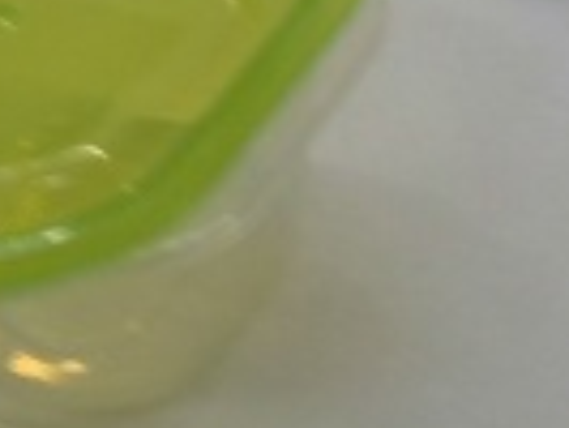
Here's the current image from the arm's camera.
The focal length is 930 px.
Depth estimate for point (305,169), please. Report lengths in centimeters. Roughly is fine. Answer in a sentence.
In this image, the depth of point (305,169) is roughly 19 cm.
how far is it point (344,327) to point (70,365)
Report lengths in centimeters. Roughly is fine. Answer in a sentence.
A straight line from point (344,327) to point (70,365) would be 5 cm long.
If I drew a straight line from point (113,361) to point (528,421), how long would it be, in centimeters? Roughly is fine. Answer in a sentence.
Going straight from point (113,361) to point (528,421) covers 7 cm.
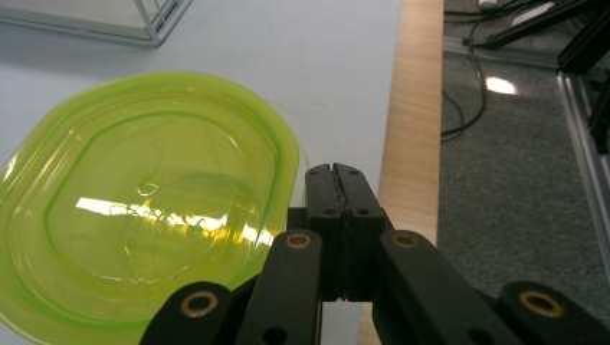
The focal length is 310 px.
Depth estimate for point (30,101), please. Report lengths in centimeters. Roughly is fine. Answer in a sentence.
In this image, the depth of point (30,101) is roughly 21 cm.
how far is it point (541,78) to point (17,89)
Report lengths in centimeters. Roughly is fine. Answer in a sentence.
A straight line from point (541,78) to point (17,89) would be 131 cm long.
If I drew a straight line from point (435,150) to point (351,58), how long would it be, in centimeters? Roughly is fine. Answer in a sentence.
Going straight from point (435,150) to point (351,58) covers 9 cm.
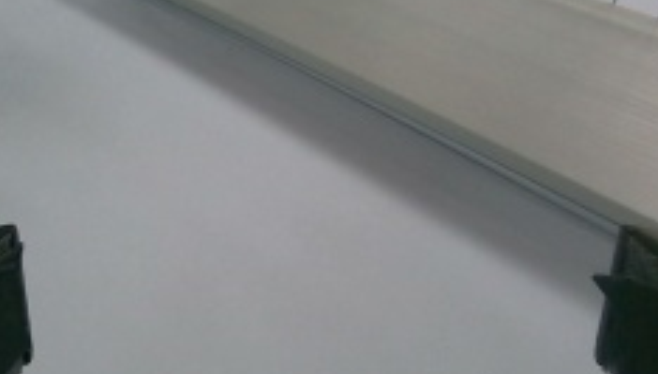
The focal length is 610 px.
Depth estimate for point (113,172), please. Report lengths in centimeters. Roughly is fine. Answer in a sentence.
In this image, the depth of point (113,172) is roughly 28 cm.
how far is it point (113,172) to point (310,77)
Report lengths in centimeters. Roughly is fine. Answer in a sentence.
A straight line from point (113,172) to point (310,77) would be 12 cm long.
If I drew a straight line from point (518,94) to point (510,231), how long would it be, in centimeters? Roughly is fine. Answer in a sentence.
Going straight from point (518,94) to point (510,231) covers 8 cm.
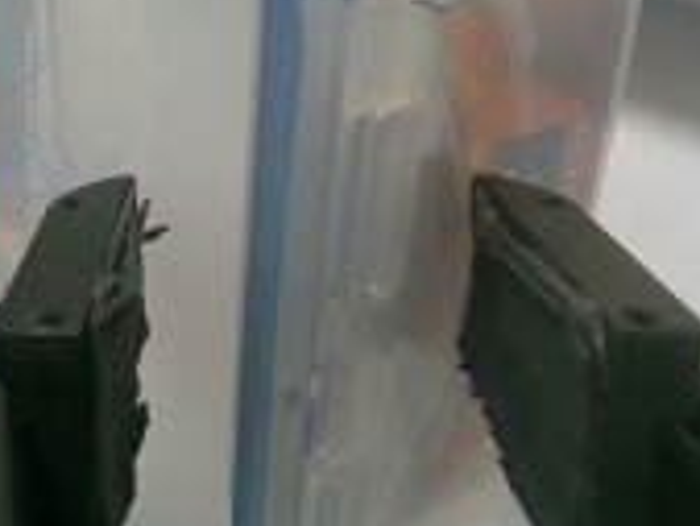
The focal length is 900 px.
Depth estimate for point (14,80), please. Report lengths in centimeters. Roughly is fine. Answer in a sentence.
In this image, the depth of point (14,80) is roughly 16 cm.
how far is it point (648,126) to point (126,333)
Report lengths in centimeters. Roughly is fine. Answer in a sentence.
A straight line from point (648,126) to point (126,333) would be 22 cm long.
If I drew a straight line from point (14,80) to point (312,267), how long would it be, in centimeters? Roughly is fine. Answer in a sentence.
Going straight from point (14,80) to point (312,267) covers 10 cm.
